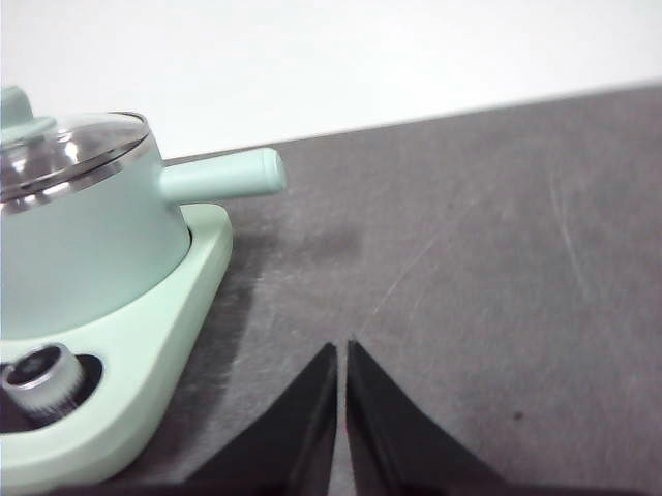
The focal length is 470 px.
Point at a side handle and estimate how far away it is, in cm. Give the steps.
Pixel: (222, 175)
Opposite edges: (158, 189), (284, 168)
Apparent size = √((284 − 158)² + (189 − 168)²) = 128 px
Real size ≈ 8.3 cm
Distance = focal length × real size ÷ apparent size = 470 × 8.3 ÷ 128 = 30.5 cm
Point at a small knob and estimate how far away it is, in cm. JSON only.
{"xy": [18, 113], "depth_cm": 28.7}
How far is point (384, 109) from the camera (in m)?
0.684
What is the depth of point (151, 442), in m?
0.271
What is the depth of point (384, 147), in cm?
61.2
